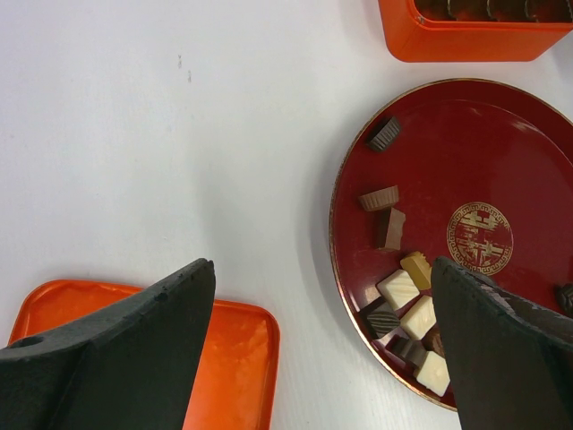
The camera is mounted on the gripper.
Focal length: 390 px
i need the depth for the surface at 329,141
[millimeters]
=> 349mm
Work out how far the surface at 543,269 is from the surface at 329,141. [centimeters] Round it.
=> 24cm
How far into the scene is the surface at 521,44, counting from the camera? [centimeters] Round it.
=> 36cm
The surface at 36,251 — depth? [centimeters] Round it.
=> 31cm
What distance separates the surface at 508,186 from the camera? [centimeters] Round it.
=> 36cm
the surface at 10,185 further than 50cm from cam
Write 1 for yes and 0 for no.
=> 0
